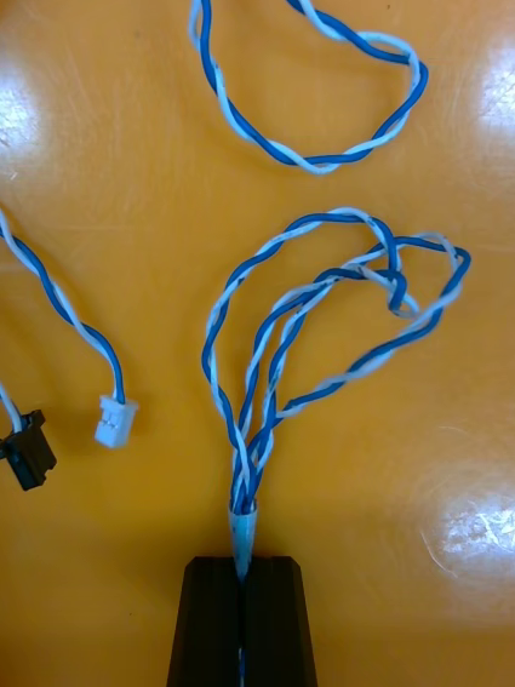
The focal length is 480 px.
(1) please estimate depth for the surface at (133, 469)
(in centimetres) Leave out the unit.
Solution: 9.2
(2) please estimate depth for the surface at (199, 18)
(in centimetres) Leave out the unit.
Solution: 6.7
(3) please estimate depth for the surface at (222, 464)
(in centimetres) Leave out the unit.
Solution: 9.2
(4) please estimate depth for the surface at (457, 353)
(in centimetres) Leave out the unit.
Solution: 8.6
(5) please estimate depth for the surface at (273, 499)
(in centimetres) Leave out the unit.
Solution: 9.5
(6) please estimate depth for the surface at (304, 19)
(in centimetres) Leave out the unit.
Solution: 6.8
